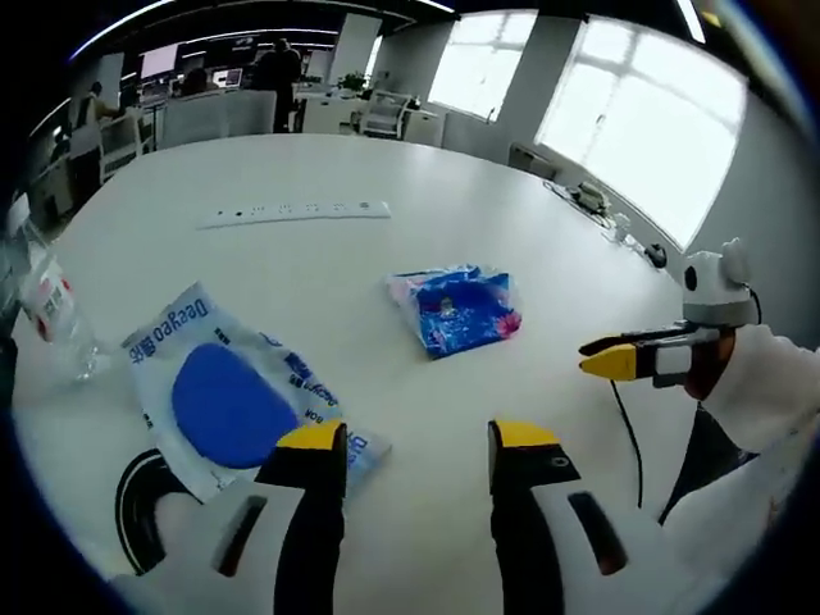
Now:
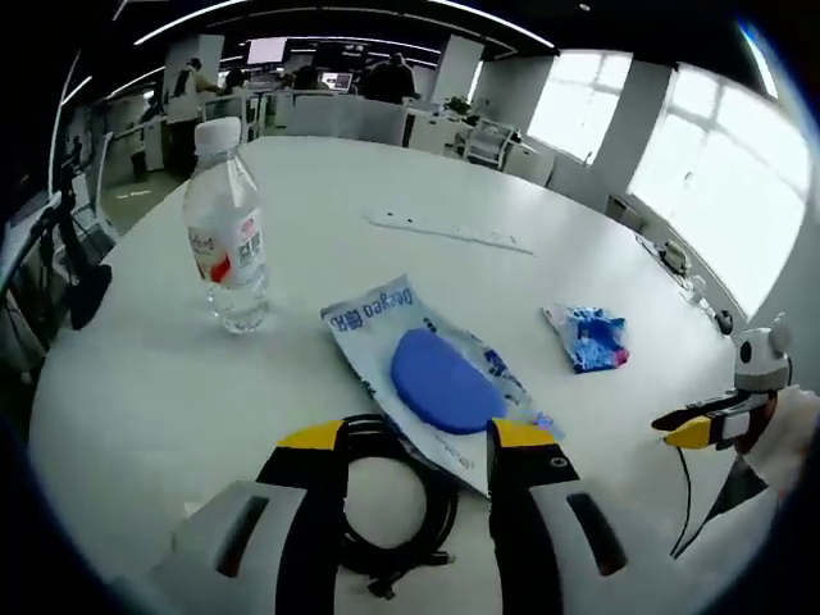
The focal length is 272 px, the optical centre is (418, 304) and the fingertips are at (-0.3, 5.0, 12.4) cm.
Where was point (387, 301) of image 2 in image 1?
[176, 319]
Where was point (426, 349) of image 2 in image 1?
[212, 367]
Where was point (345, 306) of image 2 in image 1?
[139, 335]
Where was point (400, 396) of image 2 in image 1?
[180, 429]
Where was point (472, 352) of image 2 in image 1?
[267, 362]
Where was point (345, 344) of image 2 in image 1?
[139, 376]
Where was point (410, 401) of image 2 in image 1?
[187, 434]
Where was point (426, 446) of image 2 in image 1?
[197, 486]
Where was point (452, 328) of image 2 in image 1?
[247, 335]
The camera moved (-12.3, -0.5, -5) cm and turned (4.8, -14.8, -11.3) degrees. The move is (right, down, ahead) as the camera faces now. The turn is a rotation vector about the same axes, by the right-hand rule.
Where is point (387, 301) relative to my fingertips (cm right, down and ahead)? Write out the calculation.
Same point in image 1: (176, 319)
Lens distortion: too large to triangulate
Estimated depth: about 25.1 cm
Right of the camera = (x - centre x) * depth / focal length = (387 - 418) * 25.1 / 272 = -2.9 cm
Down from the camera = (y - centre y) * depth / focal length = (301 - 304) * 25.1 / 272 = -0.3 cm
Offset = (right, down, depth) - fingertips = (-2.9, -0.3, 25.1) - (-0.3, 5.0, 12.4) = (-2.6, -5.3, 12.7) cm
Would closing now pinch that exact spot? no
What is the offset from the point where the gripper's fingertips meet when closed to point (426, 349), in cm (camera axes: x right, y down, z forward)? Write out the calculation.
Same point in image 1: (212, 367)
Lens distortion: too large to triangulate
Estimated depth: about 23.3 cm
Right of the camera = (x - centre x) * depth / focal length = (426 - 418) * 23.3 / 272 = 0.7 cm
Down from the camera = (y - centre y) * depth / focal length = (349 - 304) * 23.3 / 272 = 3.9 cm
Offset = (right, down, depth) - fingertips = (0.7, 3.9, 23.3) - (-0.3, 5.0, 12.4) = (1.0, -1.1, 10.9) cm
Would closing now pinch that exact spot? no
